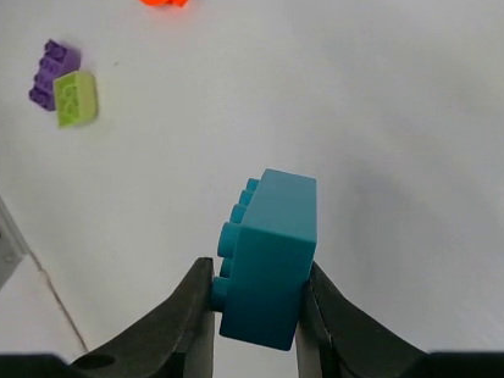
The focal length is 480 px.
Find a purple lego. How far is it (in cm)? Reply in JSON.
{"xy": [59, 60], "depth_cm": 45.0}
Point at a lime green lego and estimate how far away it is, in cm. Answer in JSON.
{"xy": [73, 89], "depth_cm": 43.6}
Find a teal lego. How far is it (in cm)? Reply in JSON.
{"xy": [269, 235], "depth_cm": 12.2}
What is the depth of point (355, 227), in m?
0.331
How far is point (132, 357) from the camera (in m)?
0.075
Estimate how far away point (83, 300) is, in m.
0.454
